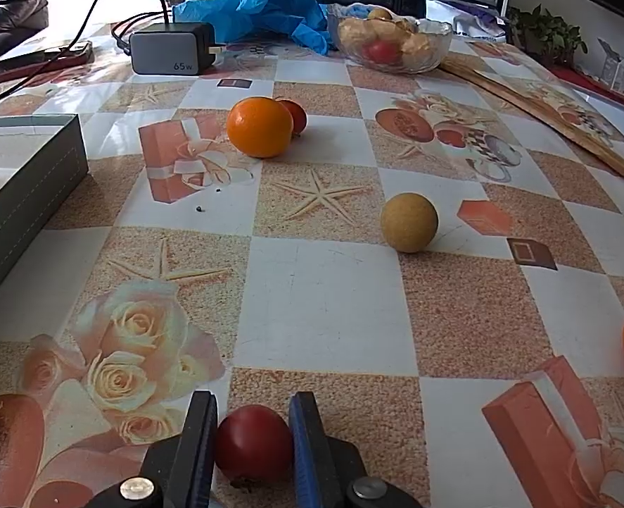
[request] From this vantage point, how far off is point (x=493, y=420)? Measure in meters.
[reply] 0.130
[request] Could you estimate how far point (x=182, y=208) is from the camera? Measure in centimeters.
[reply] 19.4
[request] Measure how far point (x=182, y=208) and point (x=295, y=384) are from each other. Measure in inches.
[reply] 4.1
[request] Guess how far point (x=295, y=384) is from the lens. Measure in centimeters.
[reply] 13.3
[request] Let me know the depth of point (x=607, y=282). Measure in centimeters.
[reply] 19.3
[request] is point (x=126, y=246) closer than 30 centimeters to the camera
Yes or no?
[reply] Yes
